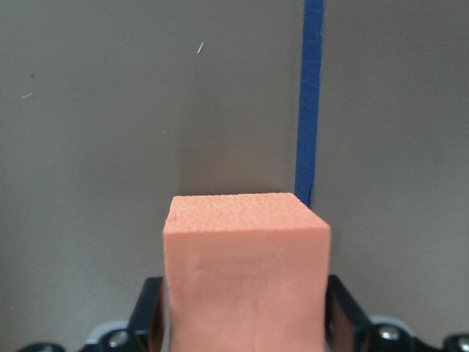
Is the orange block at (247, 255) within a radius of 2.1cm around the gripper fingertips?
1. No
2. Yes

1

